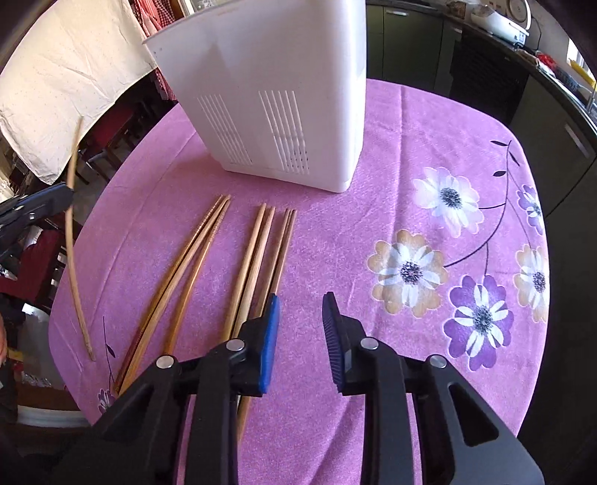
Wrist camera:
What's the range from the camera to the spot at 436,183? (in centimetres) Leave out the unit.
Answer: 17.5
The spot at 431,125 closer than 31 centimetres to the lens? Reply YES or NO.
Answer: YES.
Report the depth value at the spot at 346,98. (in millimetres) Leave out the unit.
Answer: 101
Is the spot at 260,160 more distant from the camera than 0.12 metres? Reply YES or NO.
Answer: YES.
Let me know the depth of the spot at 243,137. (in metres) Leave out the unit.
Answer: 0.158
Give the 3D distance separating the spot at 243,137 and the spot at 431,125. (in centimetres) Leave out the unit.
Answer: 21.2
